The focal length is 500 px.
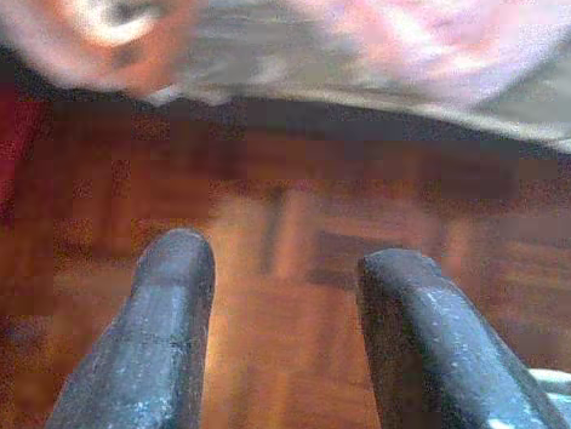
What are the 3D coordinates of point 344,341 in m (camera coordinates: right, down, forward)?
(0.080, 0.174, 0.671)

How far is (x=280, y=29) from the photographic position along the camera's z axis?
13.69 inches

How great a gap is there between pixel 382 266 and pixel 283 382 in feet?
2.021

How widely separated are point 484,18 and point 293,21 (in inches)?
4.66

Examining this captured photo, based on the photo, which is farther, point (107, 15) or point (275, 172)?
point (275, 172)

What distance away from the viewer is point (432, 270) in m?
0.084

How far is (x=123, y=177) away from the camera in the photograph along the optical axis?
78.7cm

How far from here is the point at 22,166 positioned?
2.587ft

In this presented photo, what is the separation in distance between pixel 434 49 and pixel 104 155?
608 mm

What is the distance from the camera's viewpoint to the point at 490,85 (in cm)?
35.4

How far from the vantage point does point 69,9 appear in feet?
1.053

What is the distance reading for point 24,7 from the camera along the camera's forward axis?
12.57 inches

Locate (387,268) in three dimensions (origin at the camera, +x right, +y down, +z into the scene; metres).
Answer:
(0.018, 0.010, 0.089)

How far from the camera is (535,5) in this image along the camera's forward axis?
0.967 ft

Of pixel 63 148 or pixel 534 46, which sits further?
pixel 63 148

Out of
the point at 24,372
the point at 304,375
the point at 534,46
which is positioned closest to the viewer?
the point at 534,46

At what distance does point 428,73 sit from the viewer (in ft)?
1.144

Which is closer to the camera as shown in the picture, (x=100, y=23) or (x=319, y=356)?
(x=100, y=23)

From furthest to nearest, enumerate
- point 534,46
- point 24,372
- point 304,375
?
point 24,372
point 304,375
point 534,46

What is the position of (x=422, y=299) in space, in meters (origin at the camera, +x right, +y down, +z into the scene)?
(0.020, 0.013, 0.073)

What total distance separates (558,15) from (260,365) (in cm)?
53.3

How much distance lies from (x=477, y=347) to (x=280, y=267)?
64.5 centimetres

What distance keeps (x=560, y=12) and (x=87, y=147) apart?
0.693m
